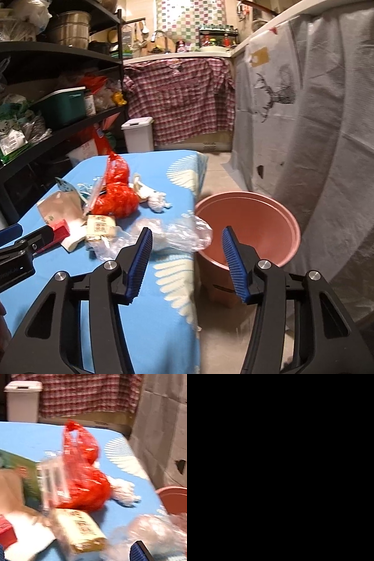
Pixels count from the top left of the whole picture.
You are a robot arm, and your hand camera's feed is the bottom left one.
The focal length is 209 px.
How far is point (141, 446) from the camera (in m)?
1.11
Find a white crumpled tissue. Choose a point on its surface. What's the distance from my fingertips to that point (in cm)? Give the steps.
Where the fingertips would meet: pixel (67, 543), depth ≈ 13.1 cm
White crumpled tissue: pixel (123, 491), depth ≈ 33.6 cm
Forward = object depth - fingertip depth = 33.6 - 13.1 = 20.5 cm
Right of the fingertips ≈ 9.3 cm
Down from the fingertips ≈ -3.1 cm
Total distance = √(forward² + right² + down²) = √(20.5² + 9.3² + (-3.1)²) = 22.7 cm
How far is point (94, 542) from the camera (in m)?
0.23
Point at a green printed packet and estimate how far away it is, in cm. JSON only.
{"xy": [3, 462], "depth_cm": 27.7}
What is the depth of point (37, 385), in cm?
103.5
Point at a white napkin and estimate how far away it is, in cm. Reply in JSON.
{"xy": [31, 540], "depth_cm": 24.8}
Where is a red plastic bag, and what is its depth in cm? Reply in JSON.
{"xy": [85, 479], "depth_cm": 27.2}
